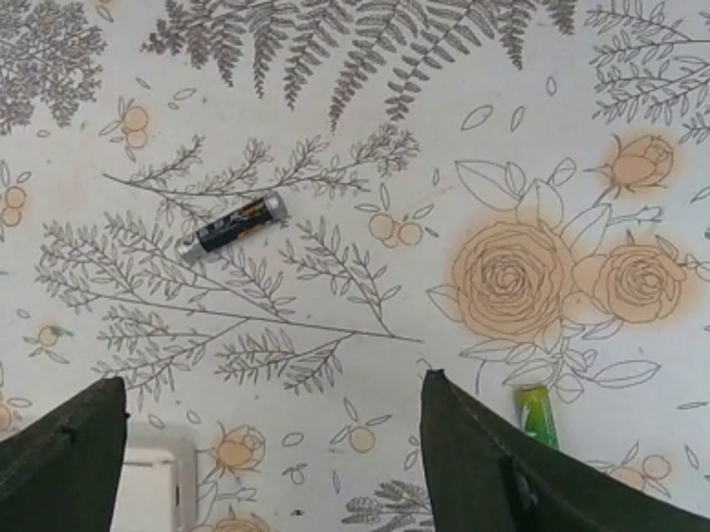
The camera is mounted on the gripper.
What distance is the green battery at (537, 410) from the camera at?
242mm
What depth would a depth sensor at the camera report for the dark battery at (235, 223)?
259mm
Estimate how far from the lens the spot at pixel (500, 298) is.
254mm
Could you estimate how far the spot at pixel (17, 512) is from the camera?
83mm
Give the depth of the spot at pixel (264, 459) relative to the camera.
264mm
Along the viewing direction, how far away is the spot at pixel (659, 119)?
250mm
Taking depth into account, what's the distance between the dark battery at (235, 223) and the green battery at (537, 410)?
122mm
